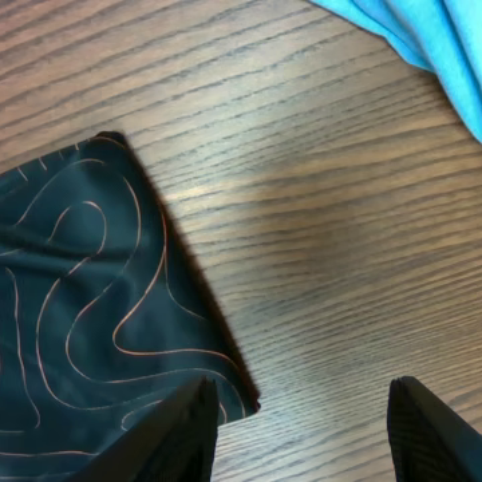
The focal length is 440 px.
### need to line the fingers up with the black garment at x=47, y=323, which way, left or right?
left

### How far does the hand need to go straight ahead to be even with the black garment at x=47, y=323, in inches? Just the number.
4.3

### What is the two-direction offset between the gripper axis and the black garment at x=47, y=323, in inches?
5.1 left, 2.3 down

